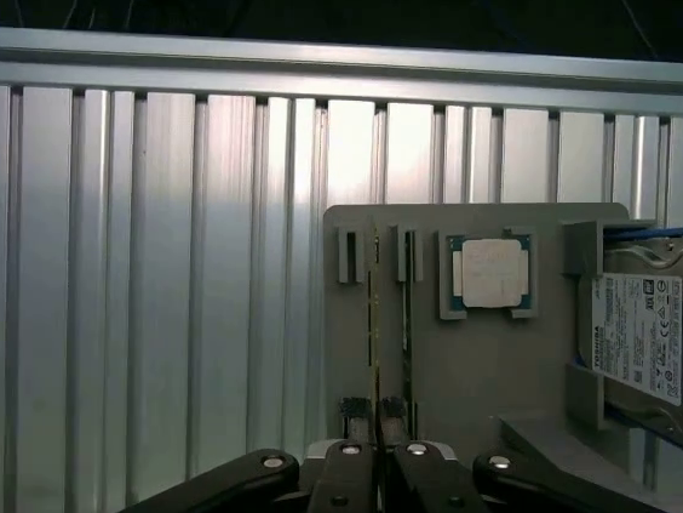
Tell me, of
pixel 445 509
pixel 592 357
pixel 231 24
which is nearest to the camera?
pixel 445 509

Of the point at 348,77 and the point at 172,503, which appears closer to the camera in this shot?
the point at 172,503

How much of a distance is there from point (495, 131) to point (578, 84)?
0.066 meters

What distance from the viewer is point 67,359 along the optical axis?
30.7cm

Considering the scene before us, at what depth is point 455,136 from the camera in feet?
1.056

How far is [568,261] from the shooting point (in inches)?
12.21

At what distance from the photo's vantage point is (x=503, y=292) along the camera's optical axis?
0.985ft

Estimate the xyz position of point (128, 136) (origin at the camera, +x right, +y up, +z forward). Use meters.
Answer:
(-0.139, 0.078, 0.312)

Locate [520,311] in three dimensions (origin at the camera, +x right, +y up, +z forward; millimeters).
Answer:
(114, -35, 303)

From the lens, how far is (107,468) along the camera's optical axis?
12.07 inches

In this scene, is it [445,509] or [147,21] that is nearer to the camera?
[445,509]

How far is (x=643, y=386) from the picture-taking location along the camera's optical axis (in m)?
0.246

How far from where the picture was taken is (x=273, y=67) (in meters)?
0.317

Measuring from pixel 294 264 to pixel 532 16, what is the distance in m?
1.169

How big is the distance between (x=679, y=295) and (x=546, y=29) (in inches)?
46.44

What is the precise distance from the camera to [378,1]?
1.151m

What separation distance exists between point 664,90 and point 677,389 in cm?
22.0
